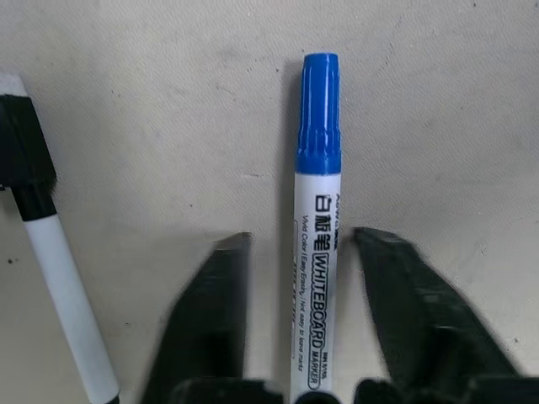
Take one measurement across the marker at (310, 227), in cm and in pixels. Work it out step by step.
Physical size ≈ 1.3 cm
Opposite edges: (294, 227), (338, 228)
Size in pixels = sqrt((338 - 294)^2 + (228 - 227)^2) = 44 px
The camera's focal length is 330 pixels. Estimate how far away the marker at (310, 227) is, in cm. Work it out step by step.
Depth = focal length * physical size / size in pixels = 330 * 1.3 / 44 = 9.8 cm
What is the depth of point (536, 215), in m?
0.11
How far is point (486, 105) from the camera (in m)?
0.10
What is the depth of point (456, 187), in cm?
10.5
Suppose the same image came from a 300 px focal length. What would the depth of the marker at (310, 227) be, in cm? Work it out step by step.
Depth = focal length * physical size / size in pixels = 300 * 1.3 / 44 = 8.9 cm
